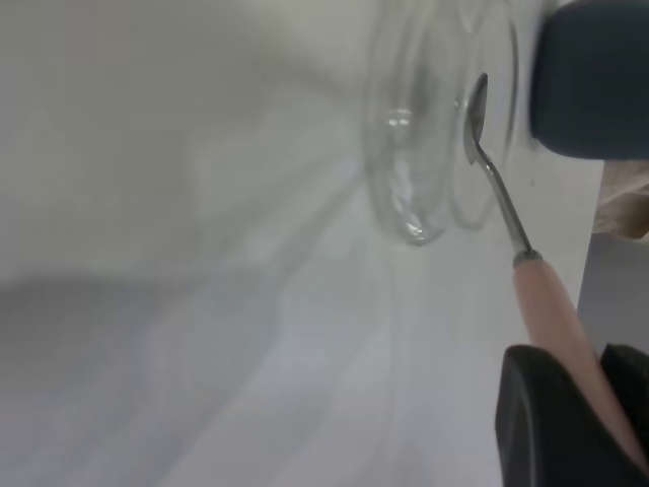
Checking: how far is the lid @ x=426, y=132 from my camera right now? 8.8in
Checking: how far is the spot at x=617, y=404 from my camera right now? 4.6in
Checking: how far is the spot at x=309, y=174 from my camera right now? 6.4in
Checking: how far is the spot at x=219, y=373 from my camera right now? 5.6in
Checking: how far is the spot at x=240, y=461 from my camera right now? 6.1in
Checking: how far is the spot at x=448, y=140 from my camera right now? 9.7in
